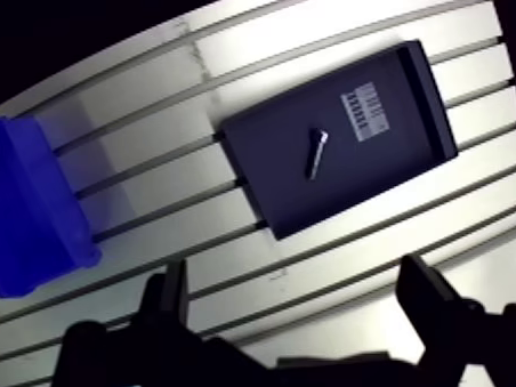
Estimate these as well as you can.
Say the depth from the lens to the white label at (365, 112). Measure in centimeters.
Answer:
40.5 cm.
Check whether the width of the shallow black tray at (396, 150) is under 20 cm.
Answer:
Yes.
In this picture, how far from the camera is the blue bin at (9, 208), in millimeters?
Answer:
440 mm.
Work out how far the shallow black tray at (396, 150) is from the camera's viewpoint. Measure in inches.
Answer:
16.4 in.
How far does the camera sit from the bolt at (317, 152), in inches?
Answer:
16.1 in.
